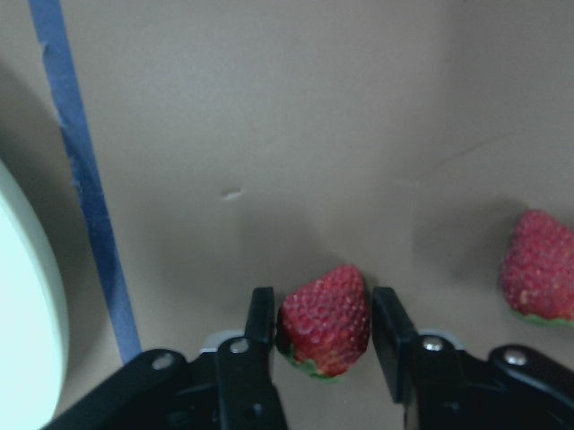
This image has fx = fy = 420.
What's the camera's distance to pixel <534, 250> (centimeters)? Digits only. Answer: 12.6
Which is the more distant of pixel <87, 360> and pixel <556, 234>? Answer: pixel <87, 360>
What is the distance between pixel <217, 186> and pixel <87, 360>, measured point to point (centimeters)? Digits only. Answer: 9.7
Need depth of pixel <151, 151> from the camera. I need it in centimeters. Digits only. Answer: 13.9
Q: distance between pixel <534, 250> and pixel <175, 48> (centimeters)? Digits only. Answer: 12.5
